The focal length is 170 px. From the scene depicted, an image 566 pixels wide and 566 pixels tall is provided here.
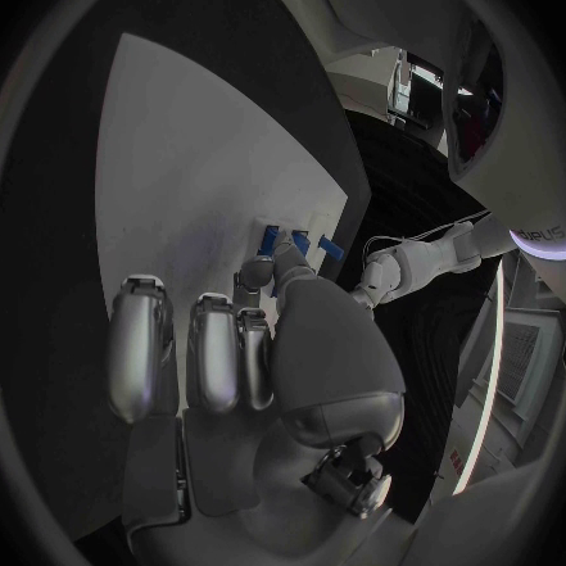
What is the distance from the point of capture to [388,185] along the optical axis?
1.137 meters

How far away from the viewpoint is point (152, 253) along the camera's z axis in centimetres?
8.0

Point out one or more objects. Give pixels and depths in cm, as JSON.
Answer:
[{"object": "white board", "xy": [185, 172], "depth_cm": 7.9}]

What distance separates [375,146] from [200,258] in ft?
5.034

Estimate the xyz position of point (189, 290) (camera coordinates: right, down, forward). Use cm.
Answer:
(-6.9, 0.4, 11.6)

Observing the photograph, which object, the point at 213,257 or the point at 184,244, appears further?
the point at 213,257

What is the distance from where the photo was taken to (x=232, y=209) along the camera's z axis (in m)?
0.121

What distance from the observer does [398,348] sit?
0.954 metres

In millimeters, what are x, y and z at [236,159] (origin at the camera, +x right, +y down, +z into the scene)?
(-30, -67, 104)

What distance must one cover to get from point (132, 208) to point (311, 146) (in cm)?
17.7

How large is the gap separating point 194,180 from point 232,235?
0.170 feet

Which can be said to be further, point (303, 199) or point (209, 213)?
point (303, 199)

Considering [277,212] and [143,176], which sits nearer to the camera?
[143,176]

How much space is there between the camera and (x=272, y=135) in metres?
0.120

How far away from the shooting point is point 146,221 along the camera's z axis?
0.232 feet

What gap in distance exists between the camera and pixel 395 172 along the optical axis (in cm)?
109.3

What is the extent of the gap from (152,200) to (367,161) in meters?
1.508

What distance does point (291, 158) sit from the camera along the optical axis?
152 mm
